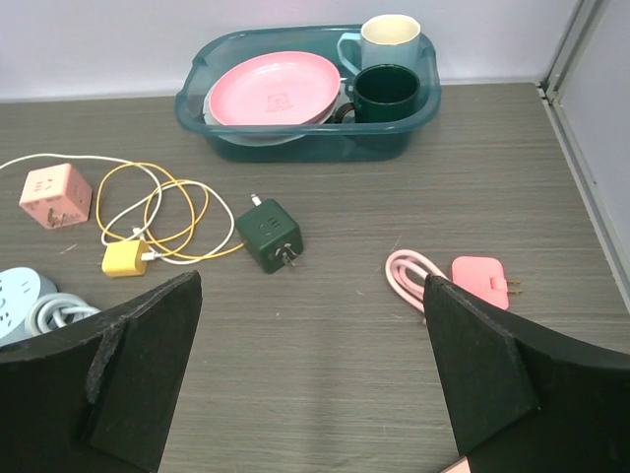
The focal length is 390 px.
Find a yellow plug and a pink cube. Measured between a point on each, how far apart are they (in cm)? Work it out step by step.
Yellow plug: pixel (123, 260), depth ≈ 46.0 cm
Pink cube: pixel (55, 197), depth ≈ 49.1 cm
Gap in the image plane ≈ 13.1 cm
Depth gap = 49.1 - 46.0 = 3.1 cm
Straight-line distance = √(gap in the image plane² + depth gap²) = √(13.1² + 3.1²) = 13.5 cm
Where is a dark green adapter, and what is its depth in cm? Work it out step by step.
Position in the image: (270, 234)
Edges: (249, 211), (292, 261)
Size in the image = √((292 - 249)² + (261 - 211)²) = 66 px
True size ≈ 7.8 cm
Distance from the camera = focal length · true size / size in the image = 390 · 7.8 / 66 = 46.1 cm
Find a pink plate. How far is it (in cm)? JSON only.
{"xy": [287, 88], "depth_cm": 59.9}
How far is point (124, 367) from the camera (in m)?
0.093
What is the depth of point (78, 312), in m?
0.419
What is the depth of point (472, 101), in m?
0.606
